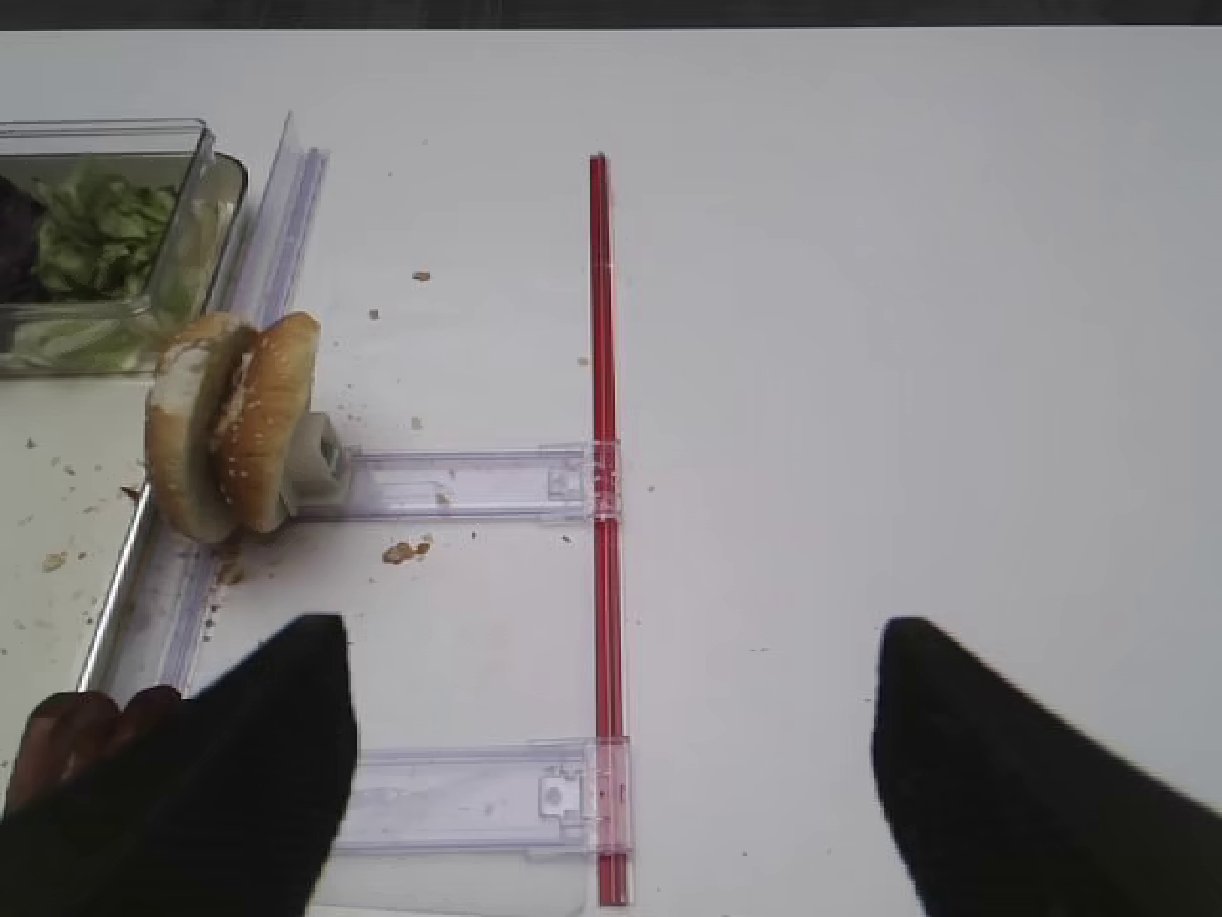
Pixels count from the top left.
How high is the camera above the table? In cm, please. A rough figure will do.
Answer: 34 cm
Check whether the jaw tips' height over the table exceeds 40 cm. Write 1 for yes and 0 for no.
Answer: 0
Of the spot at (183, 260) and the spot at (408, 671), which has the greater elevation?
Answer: The spot at (183, 260)
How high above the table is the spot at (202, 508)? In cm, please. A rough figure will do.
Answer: 5 cm
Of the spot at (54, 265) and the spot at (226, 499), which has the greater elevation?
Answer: The spot at (226, 499)
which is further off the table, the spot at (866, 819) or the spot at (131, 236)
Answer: The spot at (131, 236)
